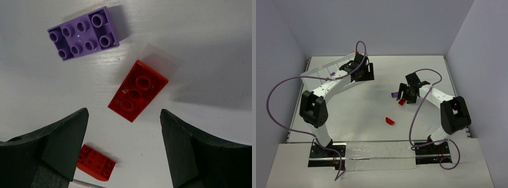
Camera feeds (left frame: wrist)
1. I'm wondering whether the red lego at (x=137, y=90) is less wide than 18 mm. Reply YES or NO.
NO
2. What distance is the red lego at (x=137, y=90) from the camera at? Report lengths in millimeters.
142 mm
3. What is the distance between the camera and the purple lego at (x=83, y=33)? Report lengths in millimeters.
131 mm
